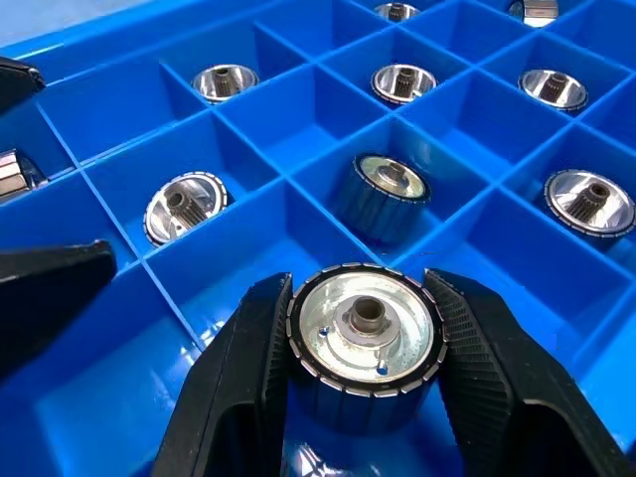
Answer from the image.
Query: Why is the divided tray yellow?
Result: The divided tray is blue, not yellow.
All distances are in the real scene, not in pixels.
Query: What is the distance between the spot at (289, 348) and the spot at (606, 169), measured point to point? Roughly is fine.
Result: 15 cm.
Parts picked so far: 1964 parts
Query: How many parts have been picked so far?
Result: So far, 1964 parts have been picked.
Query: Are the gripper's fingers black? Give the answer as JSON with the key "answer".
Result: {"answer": "yes"}
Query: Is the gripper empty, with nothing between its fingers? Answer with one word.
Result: No
